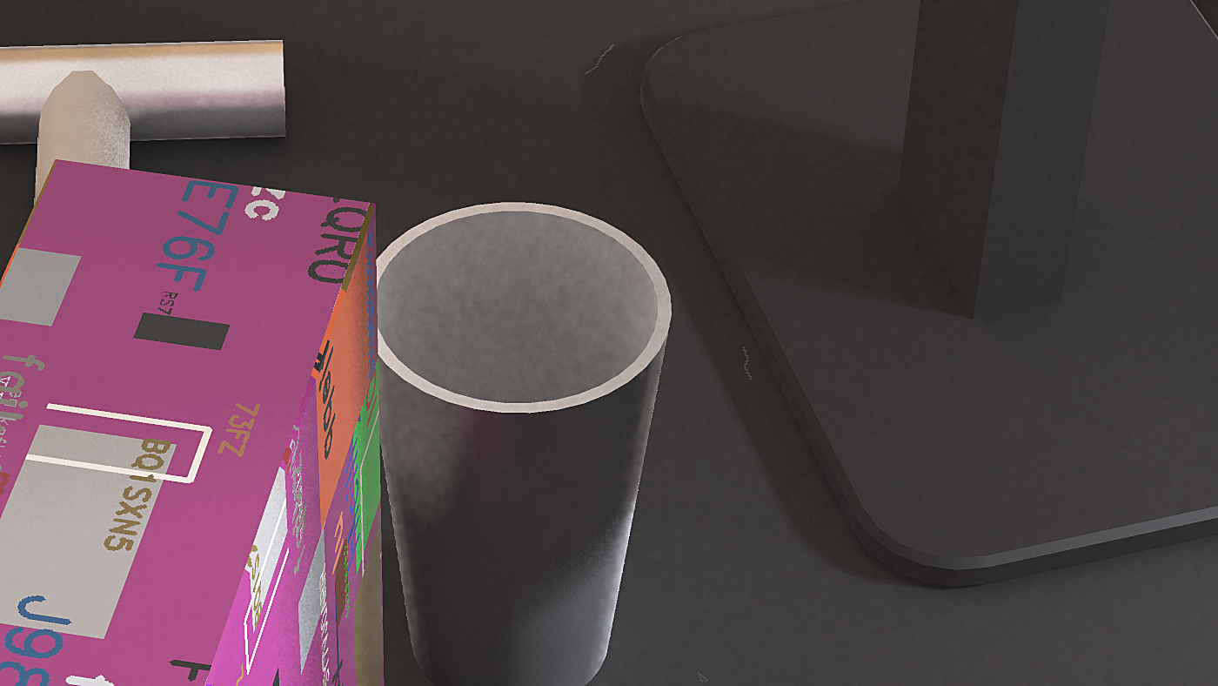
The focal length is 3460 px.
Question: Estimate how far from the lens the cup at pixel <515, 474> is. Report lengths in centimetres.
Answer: The cup at pixel <515, 474> appears at a camera distance of 75.6 centimetres.

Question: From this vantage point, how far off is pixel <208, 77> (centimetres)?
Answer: The distance from the camera to pixel <208, 77> is 95.4 centimetres.

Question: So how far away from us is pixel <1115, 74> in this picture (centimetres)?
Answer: The range from the camera to pixel <1115, 74> is 99.0 centimetres.

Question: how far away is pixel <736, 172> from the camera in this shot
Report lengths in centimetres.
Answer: Judging by eye, pixel <736, 172> is 95.3 centimetres from the camera.

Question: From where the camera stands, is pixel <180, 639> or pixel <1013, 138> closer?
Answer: Between pixel <1013, 138> and pixel <180, 639>, the nearer to the camera turns out to be pixel <180, 639>.

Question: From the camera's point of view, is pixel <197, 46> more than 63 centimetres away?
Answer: Yes.

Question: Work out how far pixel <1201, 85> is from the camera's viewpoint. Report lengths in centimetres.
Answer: The camera sees pixel <1201, 85> at a depth of 98.8 centimetres.

